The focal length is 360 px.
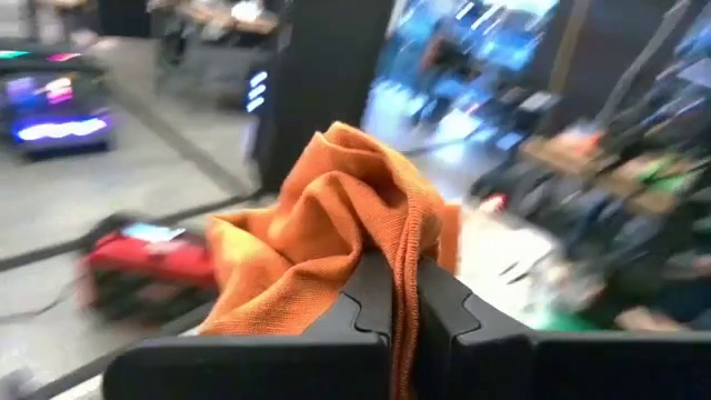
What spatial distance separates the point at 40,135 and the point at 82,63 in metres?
0.48

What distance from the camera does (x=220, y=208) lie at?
2134mm

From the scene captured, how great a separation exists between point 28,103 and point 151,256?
159.9 centimetres

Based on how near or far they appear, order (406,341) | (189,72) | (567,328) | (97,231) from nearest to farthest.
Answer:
(406,341) < (567,328) < (97,231) < (189,72)

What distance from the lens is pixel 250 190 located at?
236.8 centimetres

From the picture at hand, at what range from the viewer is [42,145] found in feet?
6.80

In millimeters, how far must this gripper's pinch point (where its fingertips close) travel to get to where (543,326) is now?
665

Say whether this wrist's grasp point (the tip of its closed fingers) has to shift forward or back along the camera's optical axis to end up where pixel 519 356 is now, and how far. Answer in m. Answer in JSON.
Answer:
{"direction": "back", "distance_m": 0.072}

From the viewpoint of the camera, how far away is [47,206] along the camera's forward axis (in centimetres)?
177.0

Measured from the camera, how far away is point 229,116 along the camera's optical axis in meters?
3.40

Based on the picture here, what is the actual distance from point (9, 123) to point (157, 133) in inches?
34.43

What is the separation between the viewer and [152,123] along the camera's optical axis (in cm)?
283.7

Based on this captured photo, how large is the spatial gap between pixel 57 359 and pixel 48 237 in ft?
2.28

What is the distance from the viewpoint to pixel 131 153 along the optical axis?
7.842ft

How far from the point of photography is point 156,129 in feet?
9.12

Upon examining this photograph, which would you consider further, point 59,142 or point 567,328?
point 59,142

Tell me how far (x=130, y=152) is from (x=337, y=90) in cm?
155.7

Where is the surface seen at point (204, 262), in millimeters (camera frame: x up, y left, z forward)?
(-196, 507, 1179)

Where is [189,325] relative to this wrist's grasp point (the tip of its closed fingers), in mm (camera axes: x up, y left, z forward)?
(-243, 376, 660)

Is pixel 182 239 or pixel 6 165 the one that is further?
pixel 6 165

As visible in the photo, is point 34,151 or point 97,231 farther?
point 34,151

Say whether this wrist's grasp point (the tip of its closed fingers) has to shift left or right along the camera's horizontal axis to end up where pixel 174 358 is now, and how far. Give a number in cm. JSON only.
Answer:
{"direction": "left", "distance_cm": 2.9}

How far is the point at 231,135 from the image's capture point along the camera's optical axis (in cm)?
303.8

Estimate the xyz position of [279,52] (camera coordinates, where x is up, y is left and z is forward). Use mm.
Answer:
(752, 399, 1793)

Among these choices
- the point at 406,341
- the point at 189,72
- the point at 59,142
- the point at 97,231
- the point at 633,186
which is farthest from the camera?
the point at 189,72

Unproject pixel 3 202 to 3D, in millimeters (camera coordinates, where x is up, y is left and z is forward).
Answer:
(2, 1714, 1719)

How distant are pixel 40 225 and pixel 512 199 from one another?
8.025 ft
